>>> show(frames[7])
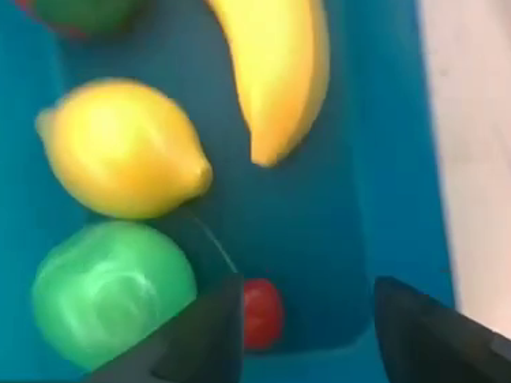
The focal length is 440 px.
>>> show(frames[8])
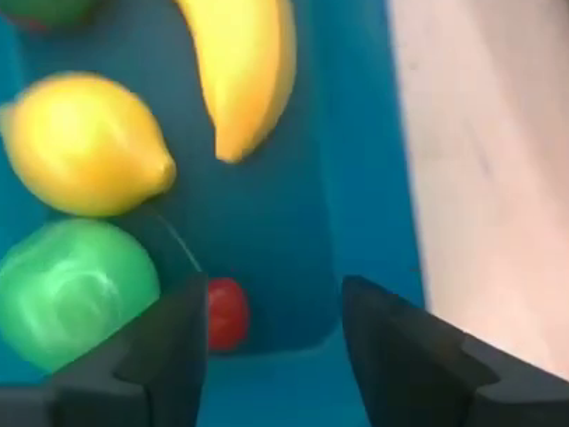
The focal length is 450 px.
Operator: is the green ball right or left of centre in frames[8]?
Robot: left
